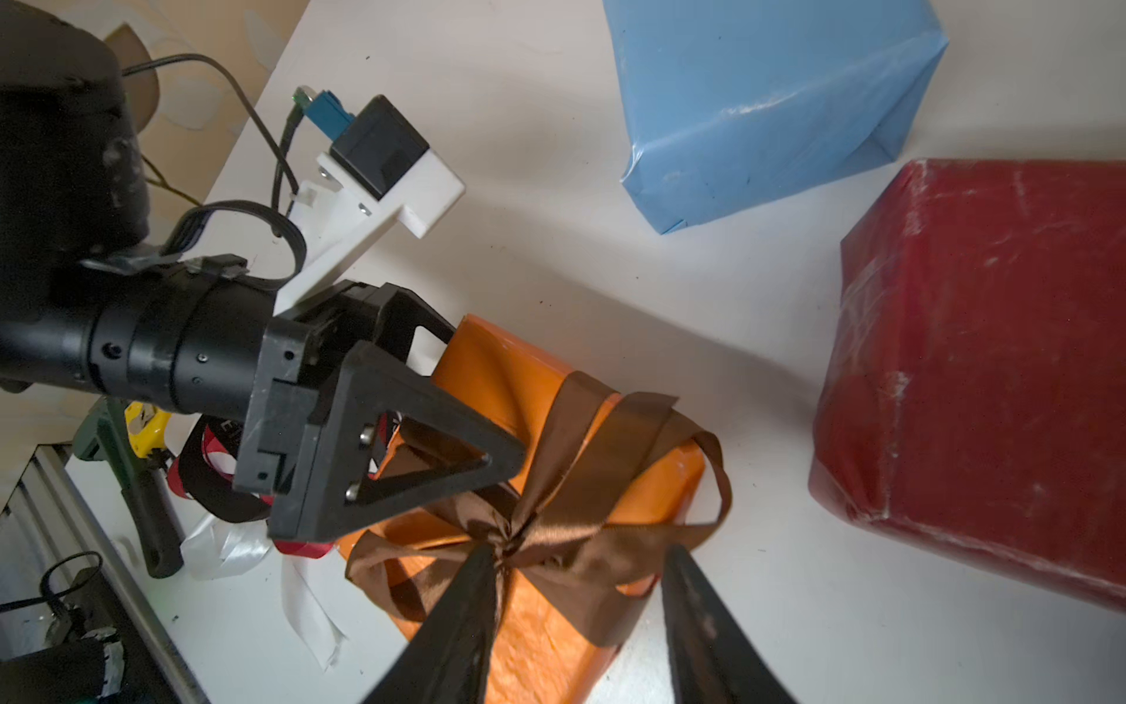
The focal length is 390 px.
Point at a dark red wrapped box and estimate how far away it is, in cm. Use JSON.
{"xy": [976, 365], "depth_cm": 13.4}
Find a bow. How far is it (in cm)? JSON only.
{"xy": [525, 535], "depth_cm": 16.3}
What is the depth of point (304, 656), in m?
0.286
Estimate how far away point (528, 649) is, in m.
0.160
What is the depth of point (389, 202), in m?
0.146
